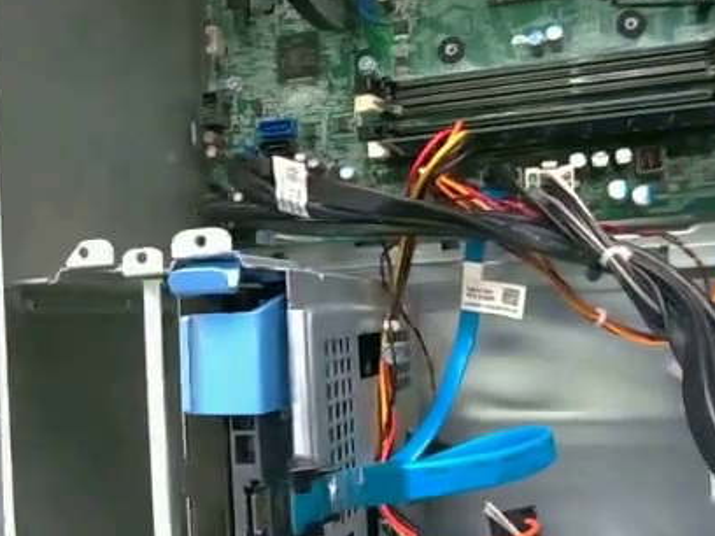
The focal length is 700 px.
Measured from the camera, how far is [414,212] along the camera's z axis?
237 mm

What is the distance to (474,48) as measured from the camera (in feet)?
1.001

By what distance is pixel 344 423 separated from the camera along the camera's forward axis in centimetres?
21.3

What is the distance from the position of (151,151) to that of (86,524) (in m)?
0.147

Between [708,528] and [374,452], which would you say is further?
[708,528]

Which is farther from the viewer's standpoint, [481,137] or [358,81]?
[358,81]

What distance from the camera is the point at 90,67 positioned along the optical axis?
0.253m

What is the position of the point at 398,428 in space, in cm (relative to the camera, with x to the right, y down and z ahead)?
(1.5, 6.0, 25.6)

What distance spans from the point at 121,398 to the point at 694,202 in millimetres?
237

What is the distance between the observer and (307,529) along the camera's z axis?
186 mm

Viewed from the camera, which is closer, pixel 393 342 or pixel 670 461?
pixel 393 342

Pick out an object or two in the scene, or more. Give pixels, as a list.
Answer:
- wire plug (516, 535)

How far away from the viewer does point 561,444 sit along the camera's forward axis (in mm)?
300

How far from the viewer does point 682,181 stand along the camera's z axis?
27.5 centimetres

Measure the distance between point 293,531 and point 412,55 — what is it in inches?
8.44

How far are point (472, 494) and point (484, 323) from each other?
0.079 meters

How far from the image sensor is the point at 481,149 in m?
0.290

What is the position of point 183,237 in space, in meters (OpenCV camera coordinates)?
(-0.045, -0.008, 0.183)
